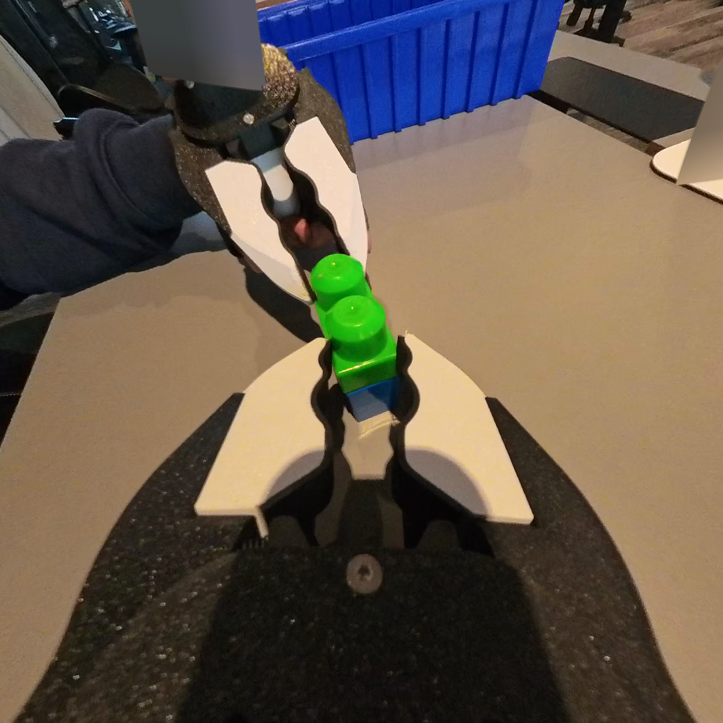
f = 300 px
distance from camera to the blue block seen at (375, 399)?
About 16.5 centimeters from the camera.
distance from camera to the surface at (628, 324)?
About 19.3 centimeters from the camera.
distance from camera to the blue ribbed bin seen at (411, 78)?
About 35.2 centimeters from the camera.
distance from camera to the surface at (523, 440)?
About 8.1 centimeters from the camera.
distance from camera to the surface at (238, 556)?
About 5.2 centimeters from the camera.
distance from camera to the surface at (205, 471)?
About 7.0 centimeters from the camera.
